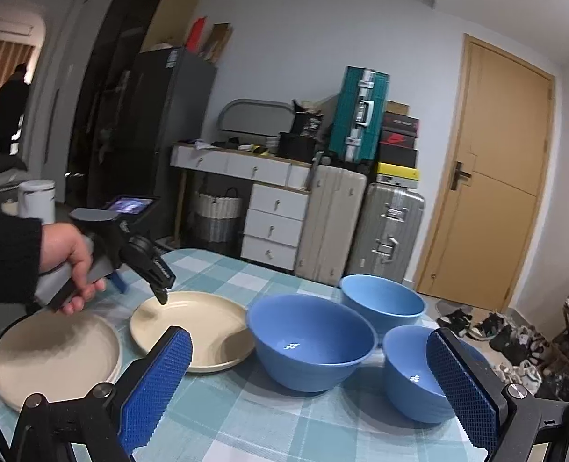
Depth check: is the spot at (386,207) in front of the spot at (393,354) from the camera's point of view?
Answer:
No
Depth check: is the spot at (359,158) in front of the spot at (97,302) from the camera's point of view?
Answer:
No
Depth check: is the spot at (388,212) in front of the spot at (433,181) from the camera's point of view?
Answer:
Yes
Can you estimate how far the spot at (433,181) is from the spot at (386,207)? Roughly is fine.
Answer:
2 feet
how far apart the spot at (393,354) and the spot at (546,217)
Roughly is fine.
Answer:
8 feet
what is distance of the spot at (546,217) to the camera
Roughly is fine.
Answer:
5 feet
